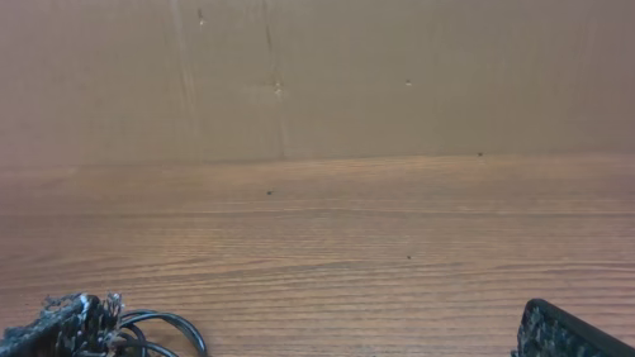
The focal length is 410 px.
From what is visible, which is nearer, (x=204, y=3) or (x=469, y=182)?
(x=469, y=182)

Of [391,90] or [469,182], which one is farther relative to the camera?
[391,90]

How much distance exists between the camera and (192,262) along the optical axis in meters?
0.439

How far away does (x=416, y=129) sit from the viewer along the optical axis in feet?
1.983

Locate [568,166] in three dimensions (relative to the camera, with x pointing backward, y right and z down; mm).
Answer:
(-539, 333, -16)

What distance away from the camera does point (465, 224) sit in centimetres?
44.8

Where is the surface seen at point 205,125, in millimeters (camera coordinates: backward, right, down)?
(-658, -178, -84)

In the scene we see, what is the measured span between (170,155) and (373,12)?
0.398 m

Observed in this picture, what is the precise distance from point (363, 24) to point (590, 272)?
15.58 inches

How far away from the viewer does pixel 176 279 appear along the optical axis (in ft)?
1.363

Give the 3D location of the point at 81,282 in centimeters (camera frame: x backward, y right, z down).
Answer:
(-42.6, -24.3, 10.8)

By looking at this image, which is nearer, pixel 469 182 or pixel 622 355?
pixel 622 355

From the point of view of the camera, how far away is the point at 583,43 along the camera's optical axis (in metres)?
0.520

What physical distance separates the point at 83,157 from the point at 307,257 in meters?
0.514

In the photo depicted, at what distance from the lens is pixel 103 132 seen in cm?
69.4

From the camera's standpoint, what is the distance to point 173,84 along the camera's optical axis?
638 mm

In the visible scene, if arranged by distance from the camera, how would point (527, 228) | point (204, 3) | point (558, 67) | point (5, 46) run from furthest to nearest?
1. point (5, 46)
2. point (204, 3)
3. point (558, 67)
4. point (527, 228)

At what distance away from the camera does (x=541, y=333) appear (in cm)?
8.6

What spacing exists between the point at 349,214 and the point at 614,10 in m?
0.417

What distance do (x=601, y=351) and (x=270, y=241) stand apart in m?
0.403

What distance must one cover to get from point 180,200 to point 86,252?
13.3cm

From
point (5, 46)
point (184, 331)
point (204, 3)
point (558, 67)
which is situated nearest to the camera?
point (184, 331)

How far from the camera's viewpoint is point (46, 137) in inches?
28.28
